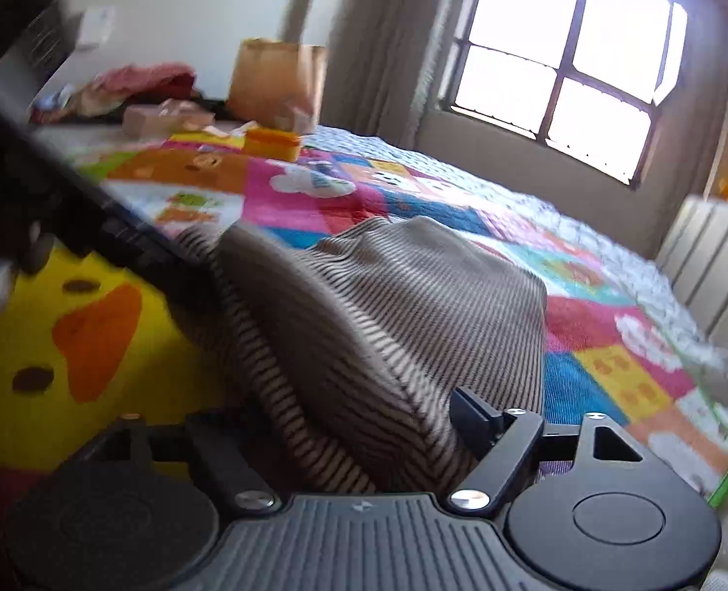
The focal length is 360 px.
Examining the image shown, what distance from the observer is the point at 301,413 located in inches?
4.35

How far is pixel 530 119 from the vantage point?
1934 mm

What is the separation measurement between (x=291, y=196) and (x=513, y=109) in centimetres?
210.2

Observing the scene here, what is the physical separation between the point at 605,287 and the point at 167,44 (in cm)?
177.5

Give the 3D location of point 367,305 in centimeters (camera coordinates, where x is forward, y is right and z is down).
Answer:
(21.7, 0.2, 0.6)

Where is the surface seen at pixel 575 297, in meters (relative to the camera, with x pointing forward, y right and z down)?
(0.414, 0.270, 0.001)

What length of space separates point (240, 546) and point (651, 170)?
235.6cm

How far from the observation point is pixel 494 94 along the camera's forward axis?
2.001 metres

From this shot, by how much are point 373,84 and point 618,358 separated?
240.7 cm

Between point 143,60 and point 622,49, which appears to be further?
point 622,49

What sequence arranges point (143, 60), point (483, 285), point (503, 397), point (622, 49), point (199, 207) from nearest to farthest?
point (503, 397)
point (483, 285)
point (199, 207)
point (143, 60)
point (622, 49)

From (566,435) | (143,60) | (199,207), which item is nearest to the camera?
(566,435)

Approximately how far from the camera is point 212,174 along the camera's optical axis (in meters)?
0.458

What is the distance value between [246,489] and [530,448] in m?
0.062

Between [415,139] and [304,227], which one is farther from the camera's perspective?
[415,139]

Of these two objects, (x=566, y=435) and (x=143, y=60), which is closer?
(x=566, y=435)

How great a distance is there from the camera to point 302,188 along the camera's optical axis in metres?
0.494

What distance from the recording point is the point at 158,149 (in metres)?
0.518

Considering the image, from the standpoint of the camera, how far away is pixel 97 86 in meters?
0.831

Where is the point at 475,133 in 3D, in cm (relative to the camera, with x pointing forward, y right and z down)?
(206.7, 69.9, -101.7)

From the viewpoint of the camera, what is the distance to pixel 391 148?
1356 mm

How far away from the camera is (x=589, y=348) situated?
12.51 inches

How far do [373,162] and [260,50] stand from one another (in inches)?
23.98
